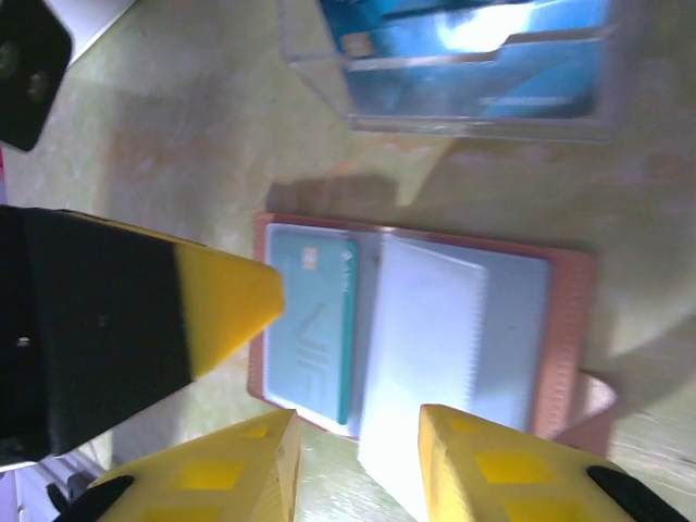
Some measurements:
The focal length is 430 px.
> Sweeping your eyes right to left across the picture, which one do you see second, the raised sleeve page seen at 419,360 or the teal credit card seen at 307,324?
the teal credit card
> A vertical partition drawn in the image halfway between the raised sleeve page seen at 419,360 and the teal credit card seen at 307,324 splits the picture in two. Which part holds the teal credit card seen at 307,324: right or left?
left
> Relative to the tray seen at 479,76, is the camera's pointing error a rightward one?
no
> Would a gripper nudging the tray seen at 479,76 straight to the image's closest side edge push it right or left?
right
